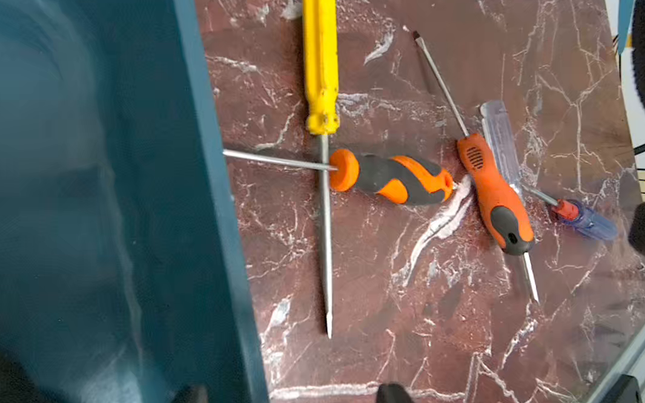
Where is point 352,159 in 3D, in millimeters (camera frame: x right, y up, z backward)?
(14, 20, -197)

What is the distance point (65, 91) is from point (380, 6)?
183 millimetres

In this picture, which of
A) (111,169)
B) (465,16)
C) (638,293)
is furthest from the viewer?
(638,293)

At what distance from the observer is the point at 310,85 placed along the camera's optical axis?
19.5cm

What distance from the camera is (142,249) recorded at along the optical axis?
13.9 cm

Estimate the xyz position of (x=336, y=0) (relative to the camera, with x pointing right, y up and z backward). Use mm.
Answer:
(7, 106, -222)

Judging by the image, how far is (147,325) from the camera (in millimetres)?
142

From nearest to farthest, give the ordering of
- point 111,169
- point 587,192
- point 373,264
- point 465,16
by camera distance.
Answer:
point 111,169 → point 373,264 → point 465,16 → point 587,192

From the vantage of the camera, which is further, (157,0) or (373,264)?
(373,264)

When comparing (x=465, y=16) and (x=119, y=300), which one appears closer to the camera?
(x=119, y=300)

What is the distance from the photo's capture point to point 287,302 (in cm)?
19.2

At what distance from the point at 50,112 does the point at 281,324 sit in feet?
0.409

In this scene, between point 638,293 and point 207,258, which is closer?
point 207,258

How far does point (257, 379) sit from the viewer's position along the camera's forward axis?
10.7 cm

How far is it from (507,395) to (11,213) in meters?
0.313

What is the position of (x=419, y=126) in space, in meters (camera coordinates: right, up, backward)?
(0.060, 0.045, -0.260)

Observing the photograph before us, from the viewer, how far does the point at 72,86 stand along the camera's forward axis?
13.2cm

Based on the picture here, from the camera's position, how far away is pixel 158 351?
14.2cm

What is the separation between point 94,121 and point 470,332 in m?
0.250

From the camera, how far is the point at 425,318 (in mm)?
253

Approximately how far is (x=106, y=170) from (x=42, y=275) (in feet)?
0.123

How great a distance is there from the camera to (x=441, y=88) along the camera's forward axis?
0.271 metres

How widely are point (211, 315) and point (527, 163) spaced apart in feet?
1.014
